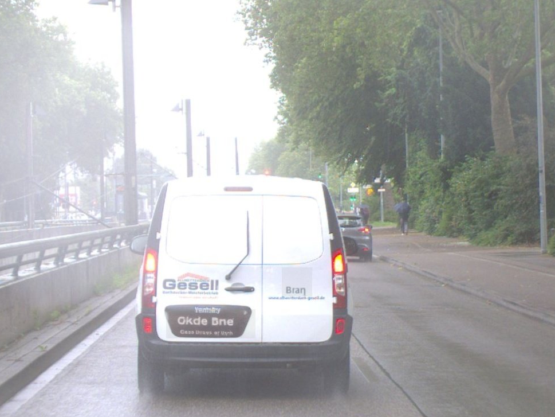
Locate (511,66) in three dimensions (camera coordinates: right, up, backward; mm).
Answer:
(8678, 5243, -73051)

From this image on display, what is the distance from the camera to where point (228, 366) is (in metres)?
15.0

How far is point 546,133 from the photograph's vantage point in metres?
67.2

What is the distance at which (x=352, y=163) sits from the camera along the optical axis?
1497cm

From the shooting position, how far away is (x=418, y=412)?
1500 cm

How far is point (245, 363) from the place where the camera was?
15.0m

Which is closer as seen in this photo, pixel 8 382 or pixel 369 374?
pixel 8 382

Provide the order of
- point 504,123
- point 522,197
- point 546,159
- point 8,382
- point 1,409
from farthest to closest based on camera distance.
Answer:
point 504,123, point 522,197, point 546,159, point 8,382, point 1,409

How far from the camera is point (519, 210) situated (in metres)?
70.0

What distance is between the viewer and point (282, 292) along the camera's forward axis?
15.0 meters

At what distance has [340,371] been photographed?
15.1m

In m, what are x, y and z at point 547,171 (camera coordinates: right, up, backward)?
(8.97, 1.21, -65.19)

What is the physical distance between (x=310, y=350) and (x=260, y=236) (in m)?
0.94

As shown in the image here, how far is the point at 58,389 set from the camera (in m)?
14.8

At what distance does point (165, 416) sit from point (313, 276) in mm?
1545

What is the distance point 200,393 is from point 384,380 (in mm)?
2046

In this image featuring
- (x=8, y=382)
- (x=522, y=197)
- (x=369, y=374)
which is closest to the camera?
(x=8, y=382)

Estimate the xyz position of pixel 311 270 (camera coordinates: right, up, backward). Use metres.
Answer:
(0.26, -0.47, -15.05)

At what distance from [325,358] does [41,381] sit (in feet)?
9.20

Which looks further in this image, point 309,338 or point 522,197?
point 522,197

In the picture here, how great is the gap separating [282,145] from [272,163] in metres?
0.16

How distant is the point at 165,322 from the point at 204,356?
1.33ft

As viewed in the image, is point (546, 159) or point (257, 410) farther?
point (546, 159)
